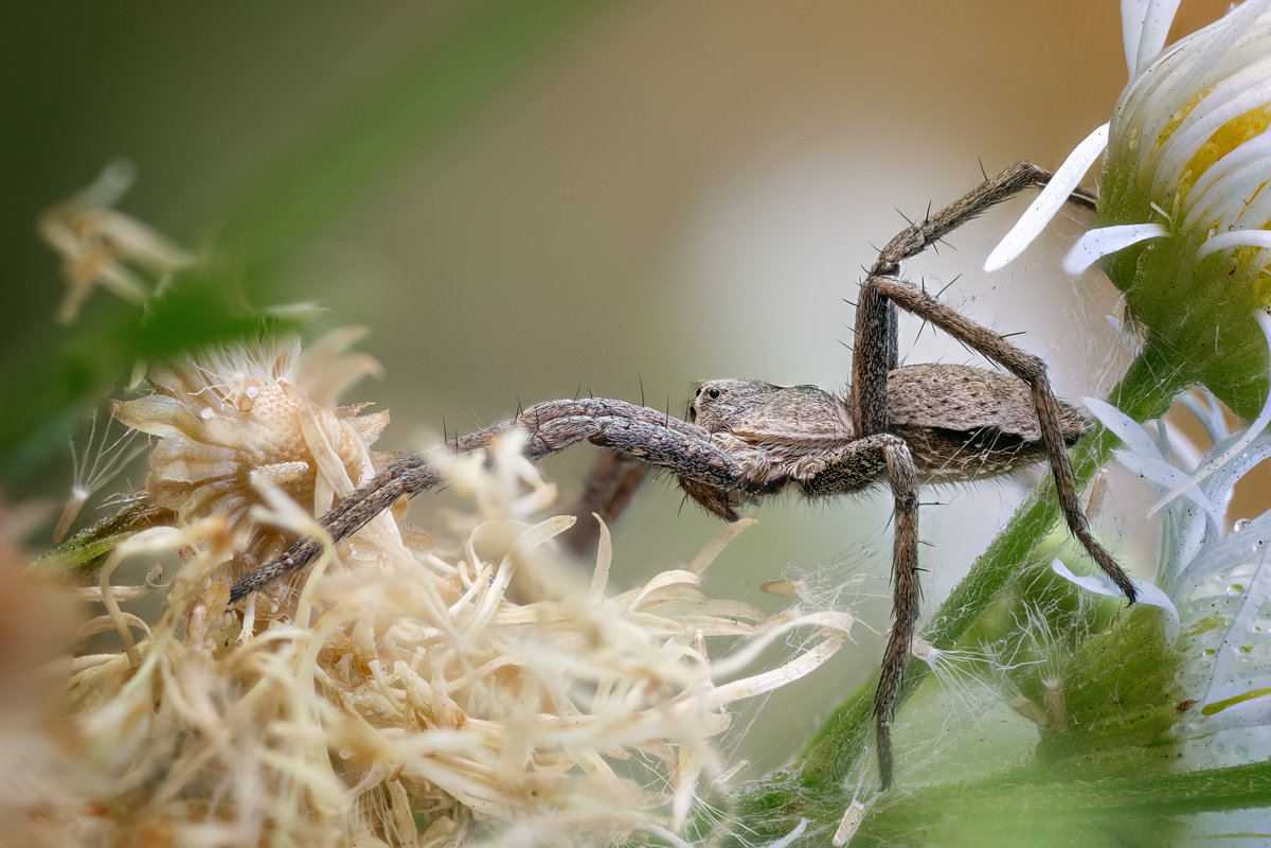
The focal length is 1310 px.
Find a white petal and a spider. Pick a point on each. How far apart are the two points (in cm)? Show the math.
White petal: at (1049, 199), depth ≈ 3.3 cm
Spider: at (815, 435), depth ≈ 4.2 cm
Offset in the image plane ≈ 0.7 cm
Depth offset = 4.2 - 3.3 = 0.9 cm
Total distance = √(offset in the image plane² + depth offset²) = √(0.7² + 0.9²) = 1.1 cm
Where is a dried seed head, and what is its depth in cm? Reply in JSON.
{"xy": [256, 431], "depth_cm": 2.9}
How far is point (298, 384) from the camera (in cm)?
3.0
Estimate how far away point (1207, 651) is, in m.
0.03
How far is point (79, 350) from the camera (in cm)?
1.8
